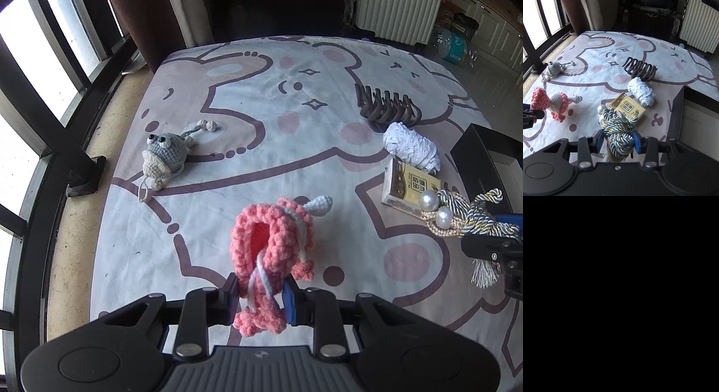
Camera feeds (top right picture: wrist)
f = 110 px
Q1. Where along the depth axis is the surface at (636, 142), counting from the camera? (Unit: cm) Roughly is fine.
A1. 11 centimeters

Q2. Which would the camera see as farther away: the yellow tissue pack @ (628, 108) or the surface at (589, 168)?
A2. The yellow tissue pack @ (628, 108)

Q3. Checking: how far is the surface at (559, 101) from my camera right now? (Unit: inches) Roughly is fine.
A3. 9 inches

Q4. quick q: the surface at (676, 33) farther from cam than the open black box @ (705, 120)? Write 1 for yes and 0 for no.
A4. 1

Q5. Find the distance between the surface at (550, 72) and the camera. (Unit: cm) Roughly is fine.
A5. 33 centimeters

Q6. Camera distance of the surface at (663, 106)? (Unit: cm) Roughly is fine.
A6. 29 centimeters

